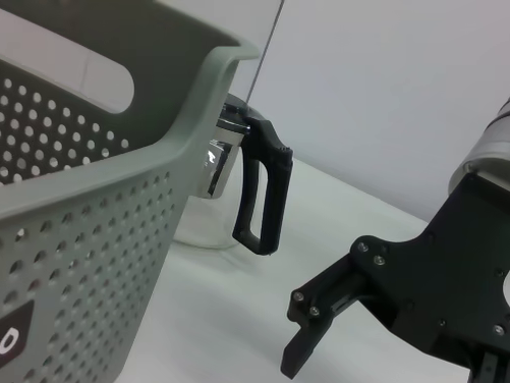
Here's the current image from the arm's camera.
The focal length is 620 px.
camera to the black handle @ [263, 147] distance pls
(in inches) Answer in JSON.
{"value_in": 19.4}
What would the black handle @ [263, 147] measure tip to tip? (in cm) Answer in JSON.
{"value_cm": 10.8}
